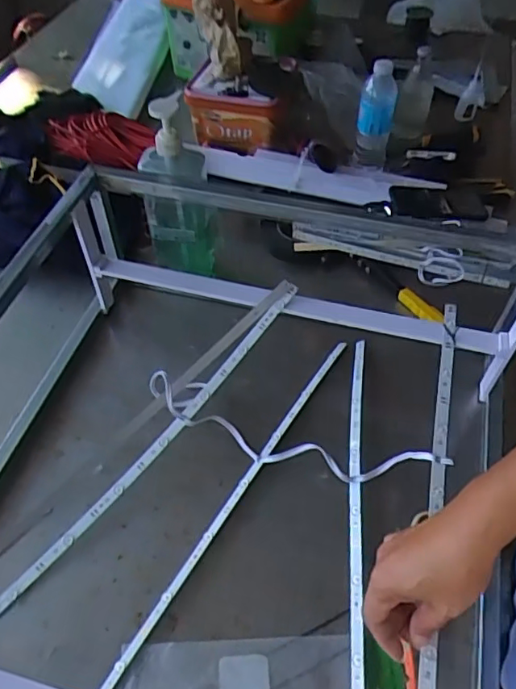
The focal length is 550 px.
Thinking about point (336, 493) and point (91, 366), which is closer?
point (336, 493)

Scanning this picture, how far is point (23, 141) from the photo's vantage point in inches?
38.95

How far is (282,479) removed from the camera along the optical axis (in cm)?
67.6

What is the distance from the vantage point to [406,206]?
0.963 metres

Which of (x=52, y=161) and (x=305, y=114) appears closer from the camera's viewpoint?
(x=52, y=161)

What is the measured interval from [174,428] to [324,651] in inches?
11.64

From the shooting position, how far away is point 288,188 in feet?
3.303

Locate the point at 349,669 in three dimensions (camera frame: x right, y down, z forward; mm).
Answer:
(92, 327, 555)

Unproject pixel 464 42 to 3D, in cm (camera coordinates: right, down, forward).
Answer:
(51.8, -75.7, 137.9)

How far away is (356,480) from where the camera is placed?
2.164ft

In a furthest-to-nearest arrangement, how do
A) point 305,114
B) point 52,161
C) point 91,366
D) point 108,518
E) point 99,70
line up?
point 99,70, point 305,114, point 52,161, point 91,366, point 108,518

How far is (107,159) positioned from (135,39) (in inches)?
16.93

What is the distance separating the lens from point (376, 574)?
0.451 meters

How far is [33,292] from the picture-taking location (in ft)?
2.769

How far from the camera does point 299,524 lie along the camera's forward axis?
25.44 inches

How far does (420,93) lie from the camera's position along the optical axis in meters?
1.079

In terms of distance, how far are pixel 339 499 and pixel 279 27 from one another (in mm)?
885

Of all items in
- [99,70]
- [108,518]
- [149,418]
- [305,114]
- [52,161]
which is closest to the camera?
[108,518]

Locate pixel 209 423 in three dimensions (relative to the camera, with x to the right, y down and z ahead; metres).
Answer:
(-0.064, 0.104, 0.722)

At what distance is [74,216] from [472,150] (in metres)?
0.787

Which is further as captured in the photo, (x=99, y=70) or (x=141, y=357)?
(x=99, y=70)

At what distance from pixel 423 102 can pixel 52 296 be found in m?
0.802

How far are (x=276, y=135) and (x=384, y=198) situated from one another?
251 millimetres
